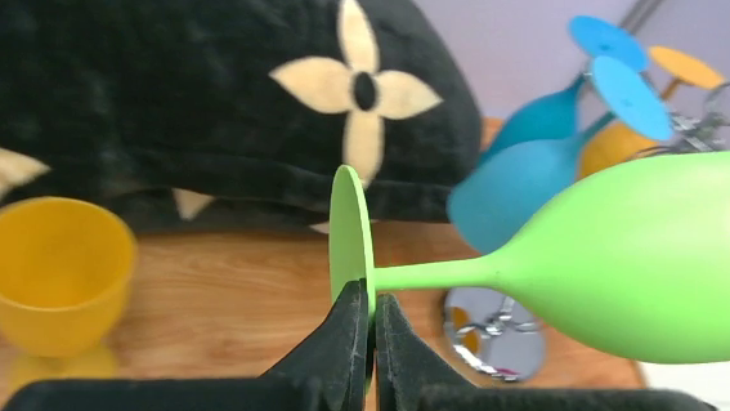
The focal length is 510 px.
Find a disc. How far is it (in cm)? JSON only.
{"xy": [349, 248], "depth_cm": 16.6}
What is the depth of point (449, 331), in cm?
57.6
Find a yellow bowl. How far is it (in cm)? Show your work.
Position in the image: (49, 260)
Edges: (27, 199), (91, 347)
Size in pixels = sqrt((91 - 27)^2 + (347 - 199)^2) = 161 px
Physical size: about 10.1 cm
Distance from the camera = focal length * physical size / size in pixels = 510 * 10.1 / 161 = 32.0 cm
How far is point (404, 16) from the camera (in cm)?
52.0
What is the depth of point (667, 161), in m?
0.172
